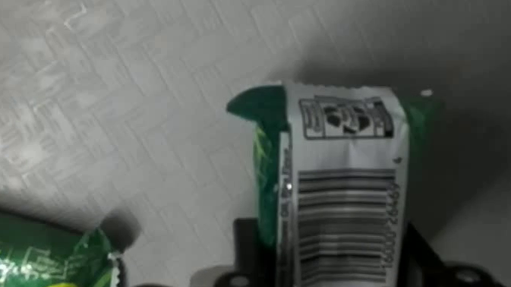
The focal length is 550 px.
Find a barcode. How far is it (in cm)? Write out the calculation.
Pixel: (348, 198)
Opposite edges: (347, 168), (350, 279)
Apparent size = sqrt((350 - 347)**2 + (279 - 168)**2) = 111 px
Actual size ~ 3.0 cm
Distance from the camera = focal length * actual size / apparent size = 550 * 3.0 / 111 = 14.9 cm
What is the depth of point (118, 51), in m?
0.170
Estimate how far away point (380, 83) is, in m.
0.169
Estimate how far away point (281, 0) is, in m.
0.163
